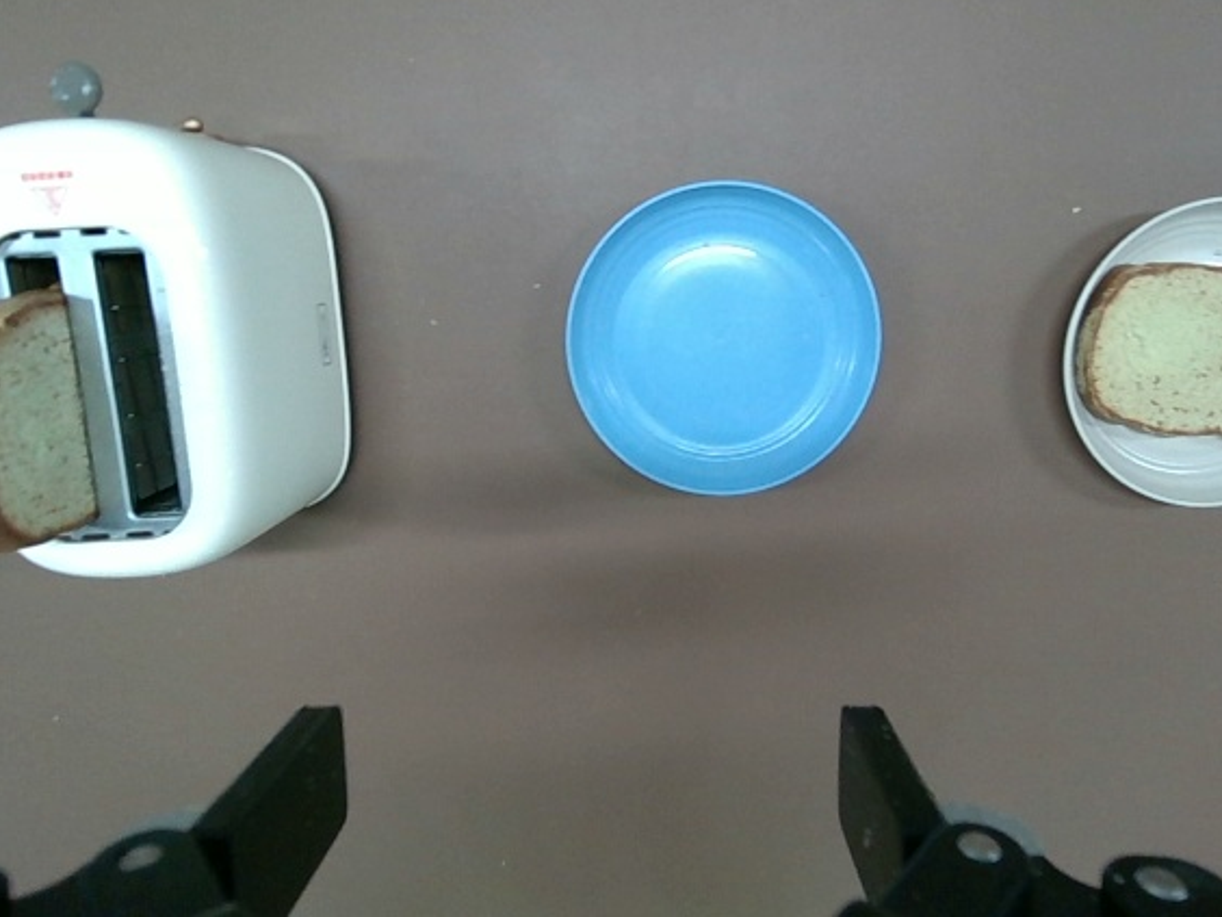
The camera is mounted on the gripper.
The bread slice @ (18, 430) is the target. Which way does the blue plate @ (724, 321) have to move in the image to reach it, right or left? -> Left.
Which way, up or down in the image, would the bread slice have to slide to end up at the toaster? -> Up.
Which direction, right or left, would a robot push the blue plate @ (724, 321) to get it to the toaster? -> Left.
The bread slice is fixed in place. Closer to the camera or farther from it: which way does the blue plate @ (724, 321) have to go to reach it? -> Closer.
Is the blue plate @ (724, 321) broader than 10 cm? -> Yes.
